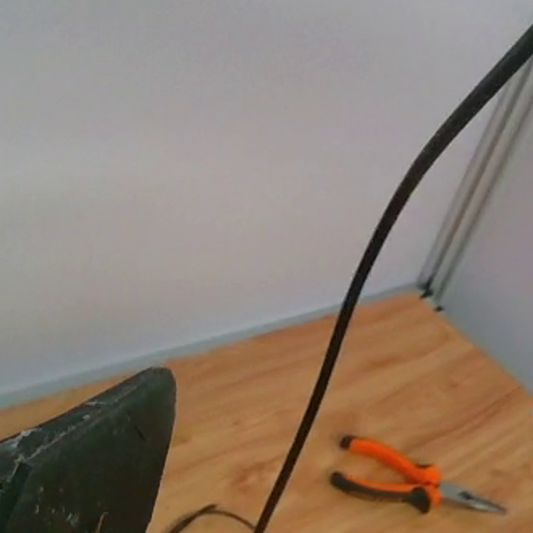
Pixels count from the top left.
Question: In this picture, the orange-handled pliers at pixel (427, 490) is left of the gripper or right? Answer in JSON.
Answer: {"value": "right"}

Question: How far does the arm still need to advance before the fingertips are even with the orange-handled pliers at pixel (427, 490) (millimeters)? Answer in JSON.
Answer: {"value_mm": 153}

